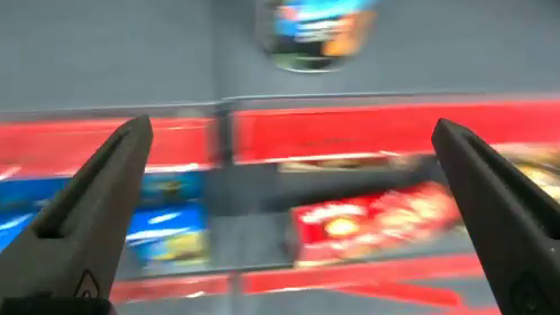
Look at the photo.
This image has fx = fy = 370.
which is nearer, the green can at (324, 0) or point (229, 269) the green can at (324, 0)
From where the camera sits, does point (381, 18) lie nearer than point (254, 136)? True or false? false
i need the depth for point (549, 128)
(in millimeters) 292 mm
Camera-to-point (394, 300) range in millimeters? 903 mm
